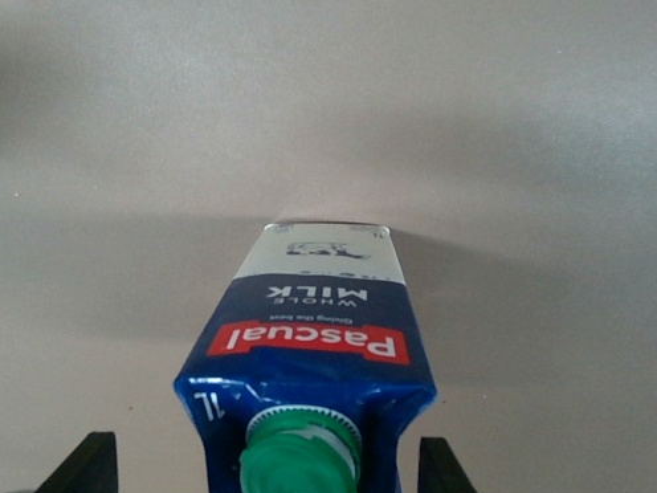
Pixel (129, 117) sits 29.8 centimeters from the camera.
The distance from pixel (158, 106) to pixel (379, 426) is 23.7 centimeters.
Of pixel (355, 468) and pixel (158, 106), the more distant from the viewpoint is pixel (158, 106).
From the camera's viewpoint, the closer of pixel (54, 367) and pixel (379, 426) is pixel (379, 426).
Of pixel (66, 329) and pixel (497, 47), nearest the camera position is pixel (497, 47).
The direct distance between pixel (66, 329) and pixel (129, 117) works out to 14.9 centimeters.
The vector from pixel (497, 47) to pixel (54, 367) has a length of 34.5 centimeters.
